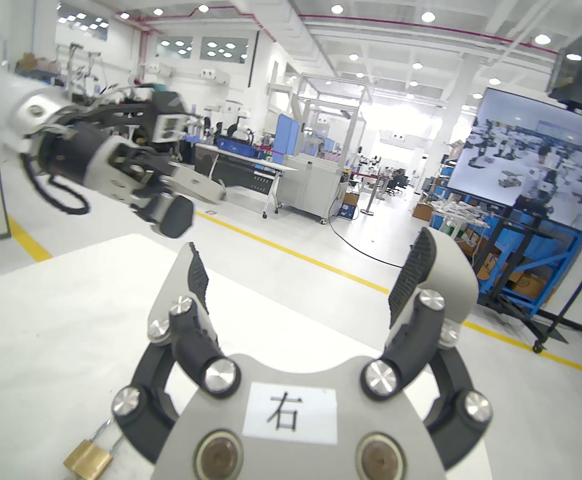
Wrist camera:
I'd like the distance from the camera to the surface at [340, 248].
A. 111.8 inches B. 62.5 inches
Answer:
A
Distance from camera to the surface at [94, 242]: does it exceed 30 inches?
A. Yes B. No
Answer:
A
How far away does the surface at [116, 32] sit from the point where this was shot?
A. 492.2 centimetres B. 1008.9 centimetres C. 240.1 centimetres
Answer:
A
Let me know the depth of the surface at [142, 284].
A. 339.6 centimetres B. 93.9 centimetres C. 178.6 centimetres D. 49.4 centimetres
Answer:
D
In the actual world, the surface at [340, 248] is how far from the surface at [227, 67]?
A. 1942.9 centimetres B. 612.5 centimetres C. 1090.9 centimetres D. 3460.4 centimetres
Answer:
B
